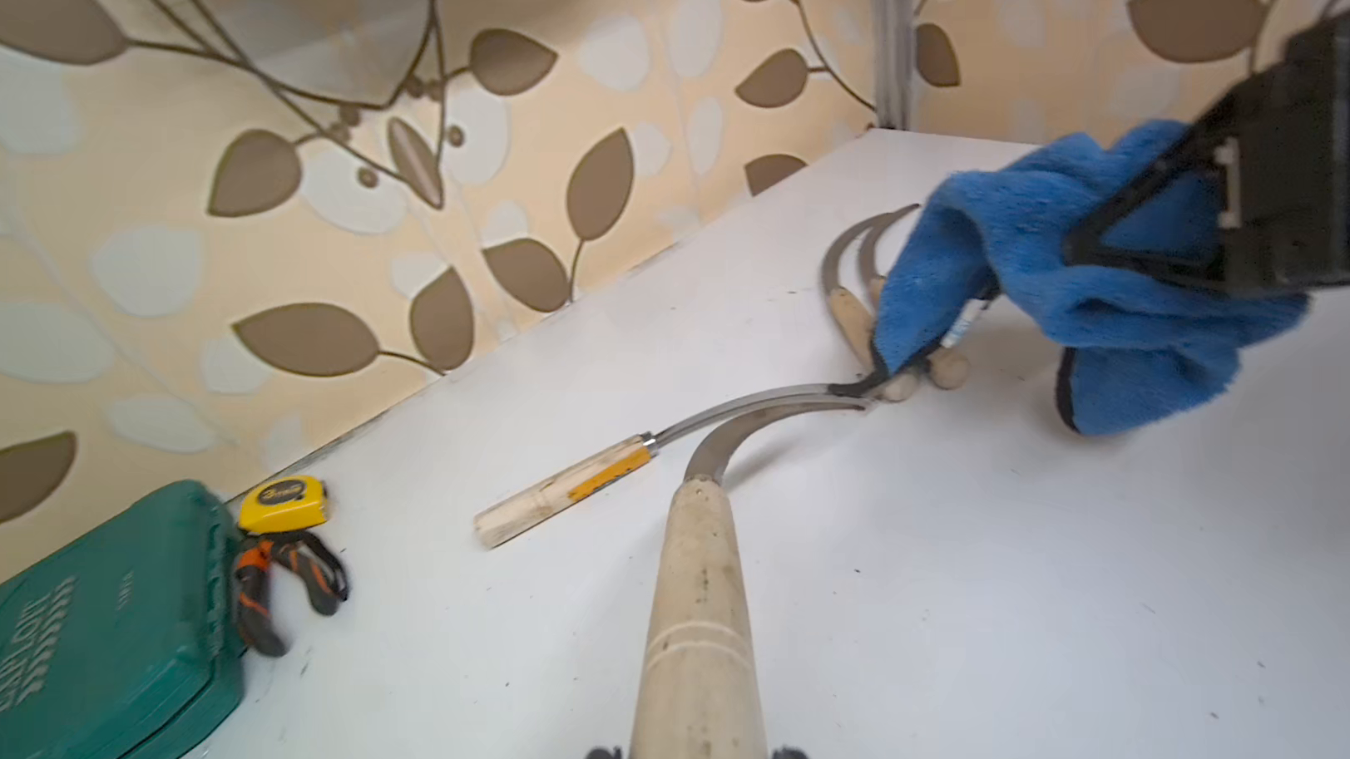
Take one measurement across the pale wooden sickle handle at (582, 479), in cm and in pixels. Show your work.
True span: about 12.8 cm
Edge pixels: (478, 534), (646, 447)
Span in the image = sqrt((646 - 478)^2 + (534 - 447)^2) = 189 px
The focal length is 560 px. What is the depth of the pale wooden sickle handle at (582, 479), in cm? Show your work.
Distance = focal length * true span / span in the image = 560 * 12.8 / 189 = 37.9 cm
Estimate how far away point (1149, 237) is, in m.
0.236
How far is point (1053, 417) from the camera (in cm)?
33.0
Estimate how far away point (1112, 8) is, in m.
0.538
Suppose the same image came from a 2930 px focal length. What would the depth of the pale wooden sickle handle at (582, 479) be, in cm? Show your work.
Distance = focal length * true span / span in the image = 2930 * 12.8 / 189 = 198.4 cm
